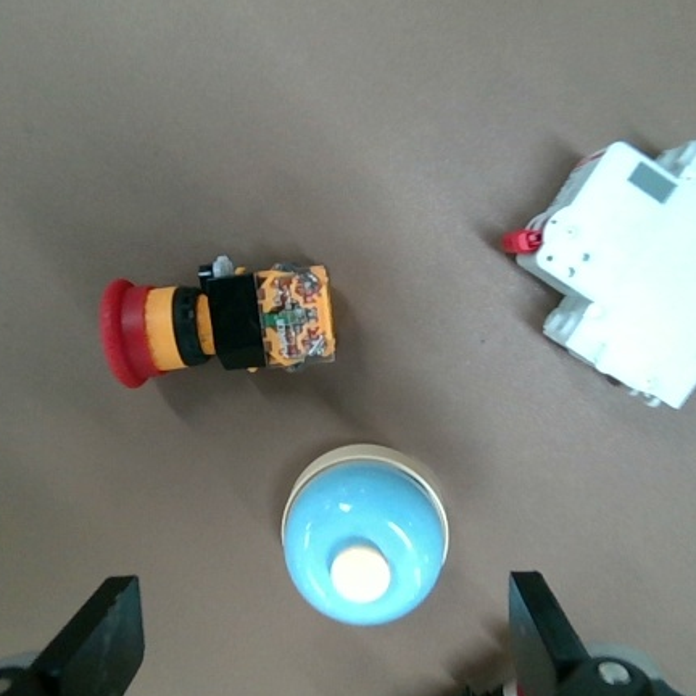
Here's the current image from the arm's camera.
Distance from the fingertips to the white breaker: 14.0 centimetres.
